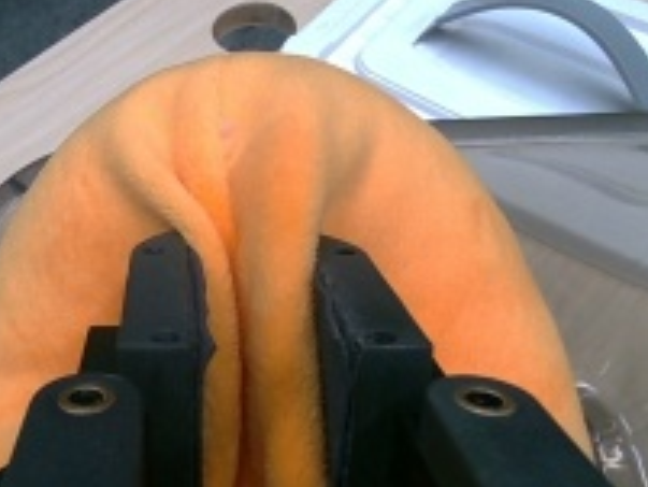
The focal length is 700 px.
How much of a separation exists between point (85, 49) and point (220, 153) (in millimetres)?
332

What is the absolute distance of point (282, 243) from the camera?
0.332ft

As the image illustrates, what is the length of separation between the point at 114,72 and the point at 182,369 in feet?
1.17

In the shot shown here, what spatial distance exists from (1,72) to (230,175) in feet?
4.55

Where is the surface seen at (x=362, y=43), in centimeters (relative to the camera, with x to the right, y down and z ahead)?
(2.0, -11.5, 41.7)

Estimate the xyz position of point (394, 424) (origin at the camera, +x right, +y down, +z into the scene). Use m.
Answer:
(0.008, 0.021, 0.082)

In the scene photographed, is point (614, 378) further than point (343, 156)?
Yes

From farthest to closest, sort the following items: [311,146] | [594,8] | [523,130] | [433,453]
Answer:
[594,8] → [523,130] → [311,146] → [433,453]

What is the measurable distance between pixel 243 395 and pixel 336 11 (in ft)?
1.22

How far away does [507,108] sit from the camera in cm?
39.2

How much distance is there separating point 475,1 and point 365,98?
0.911 feet

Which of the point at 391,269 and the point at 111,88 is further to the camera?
the point at 111,88

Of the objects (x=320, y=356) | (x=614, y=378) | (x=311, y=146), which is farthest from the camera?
(x=614, y=378)

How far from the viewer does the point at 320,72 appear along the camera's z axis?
134 mm

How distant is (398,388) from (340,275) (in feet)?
0.07

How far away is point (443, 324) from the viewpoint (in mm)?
122

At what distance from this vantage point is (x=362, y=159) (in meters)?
0.13

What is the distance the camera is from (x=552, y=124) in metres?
0.20

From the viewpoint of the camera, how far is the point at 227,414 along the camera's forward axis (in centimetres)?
9.3

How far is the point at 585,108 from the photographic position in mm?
394

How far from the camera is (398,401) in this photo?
0.08 metres

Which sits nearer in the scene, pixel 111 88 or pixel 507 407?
pixel 507 407

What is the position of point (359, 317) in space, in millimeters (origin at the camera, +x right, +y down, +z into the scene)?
(4, 9, 86)
